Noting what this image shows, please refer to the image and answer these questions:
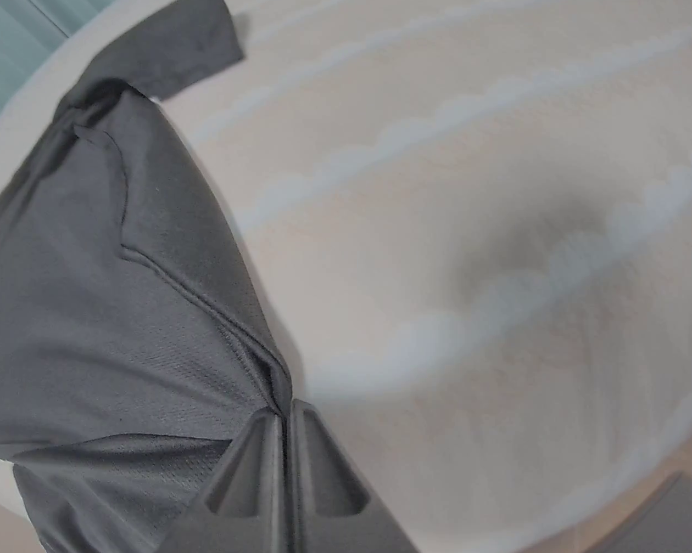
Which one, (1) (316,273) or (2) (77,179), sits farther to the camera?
(2) (77,179)

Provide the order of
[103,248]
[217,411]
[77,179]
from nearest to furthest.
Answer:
1. [217,411]
2. [103,248]
3. [77,179]

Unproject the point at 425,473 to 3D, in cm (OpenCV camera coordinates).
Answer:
(2.7, 5.9, 7.8)

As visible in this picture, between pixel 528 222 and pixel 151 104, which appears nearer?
pixel 528 222

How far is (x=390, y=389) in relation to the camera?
0.087 meters

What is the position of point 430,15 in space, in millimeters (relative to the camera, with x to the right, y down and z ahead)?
(62, -158, 138)

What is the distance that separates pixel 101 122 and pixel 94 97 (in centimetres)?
2.3

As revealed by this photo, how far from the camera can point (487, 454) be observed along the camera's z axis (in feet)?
0.255

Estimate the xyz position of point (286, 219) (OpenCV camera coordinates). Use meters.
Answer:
(-0.023, -0.023, 0.110)

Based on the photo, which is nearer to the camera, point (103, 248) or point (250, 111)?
point (103, 248)

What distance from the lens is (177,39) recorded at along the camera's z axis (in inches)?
5.47

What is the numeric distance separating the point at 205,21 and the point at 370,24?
117 millimetres

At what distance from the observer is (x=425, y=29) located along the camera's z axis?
5.26 inches

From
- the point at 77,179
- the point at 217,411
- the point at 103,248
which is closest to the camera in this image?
the point at 217,411

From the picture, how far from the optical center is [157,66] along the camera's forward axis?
14.0cm

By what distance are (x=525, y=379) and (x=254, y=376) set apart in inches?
3.35

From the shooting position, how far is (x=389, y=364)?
0.293ft

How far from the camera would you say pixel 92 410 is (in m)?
0.088

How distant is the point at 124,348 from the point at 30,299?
0.351ft

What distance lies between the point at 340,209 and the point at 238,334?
0.059 metres

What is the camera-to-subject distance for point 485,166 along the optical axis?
0.340ft

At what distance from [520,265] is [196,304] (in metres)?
0.113

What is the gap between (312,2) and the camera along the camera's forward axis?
0.165m
